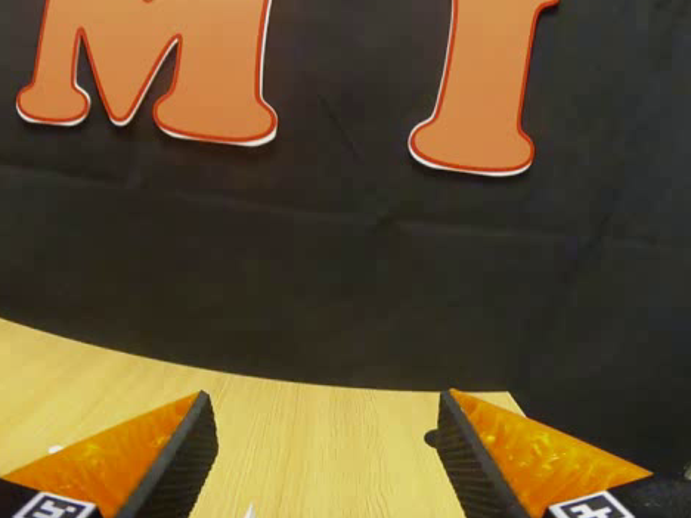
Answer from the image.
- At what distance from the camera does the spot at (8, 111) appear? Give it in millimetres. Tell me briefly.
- It's 478 mm away.
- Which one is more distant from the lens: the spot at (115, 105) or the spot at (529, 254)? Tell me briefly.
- The spot at (529, 254), by depth.
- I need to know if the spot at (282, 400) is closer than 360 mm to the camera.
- no
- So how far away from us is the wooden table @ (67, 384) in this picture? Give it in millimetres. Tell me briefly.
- 530 mm.
